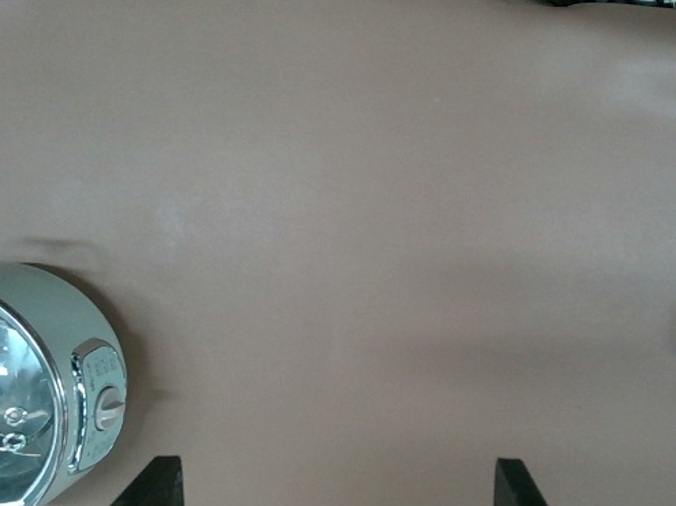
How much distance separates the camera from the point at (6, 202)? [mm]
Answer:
~585mm
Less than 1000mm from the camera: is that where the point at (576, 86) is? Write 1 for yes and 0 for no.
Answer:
1
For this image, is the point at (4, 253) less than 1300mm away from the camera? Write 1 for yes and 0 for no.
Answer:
1
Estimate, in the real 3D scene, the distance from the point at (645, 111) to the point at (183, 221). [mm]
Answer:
~511mm
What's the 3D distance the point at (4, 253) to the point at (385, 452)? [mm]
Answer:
~465mm
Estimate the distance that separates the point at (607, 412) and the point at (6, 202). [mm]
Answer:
~694mm
